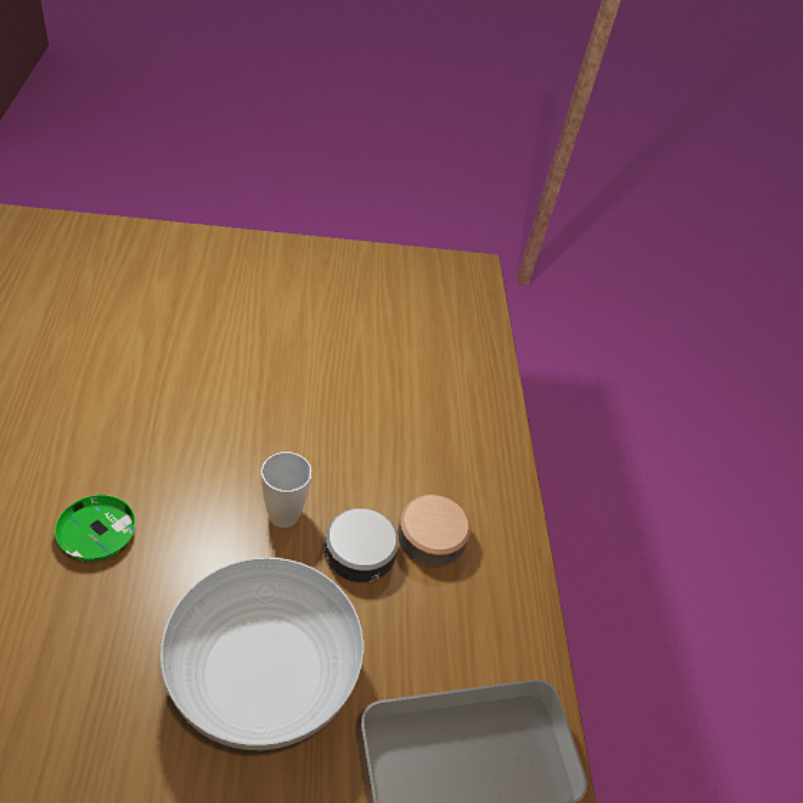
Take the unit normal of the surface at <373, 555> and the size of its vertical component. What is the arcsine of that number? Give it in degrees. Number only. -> 89
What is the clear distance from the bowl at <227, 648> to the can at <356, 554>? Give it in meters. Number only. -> 0.04
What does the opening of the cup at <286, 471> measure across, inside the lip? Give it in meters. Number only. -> 0.05
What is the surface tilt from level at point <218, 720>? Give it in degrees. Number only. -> 37
